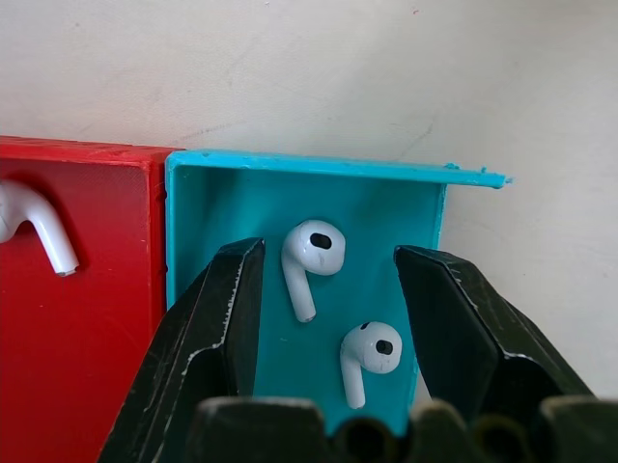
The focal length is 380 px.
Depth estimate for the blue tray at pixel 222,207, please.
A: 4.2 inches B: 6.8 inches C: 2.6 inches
A: 4.2 inches
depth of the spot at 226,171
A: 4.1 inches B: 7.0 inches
A: 4.1 inches
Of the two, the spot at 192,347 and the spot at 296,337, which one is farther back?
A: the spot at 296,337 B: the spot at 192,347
A: the spot at 296,337
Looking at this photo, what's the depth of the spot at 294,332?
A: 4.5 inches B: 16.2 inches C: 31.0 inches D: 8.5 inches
A: 4.5 inches
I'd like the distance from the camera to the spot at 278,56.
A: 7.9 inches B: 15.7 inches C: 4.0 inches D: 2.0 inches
C: 4.0 inches
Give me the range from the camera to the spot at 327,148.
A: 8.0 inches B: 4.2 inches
B: 4.2 inches
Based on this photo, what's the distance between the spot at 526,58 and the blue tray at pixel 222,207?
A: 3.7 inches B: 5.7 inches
A: 3.7 inches
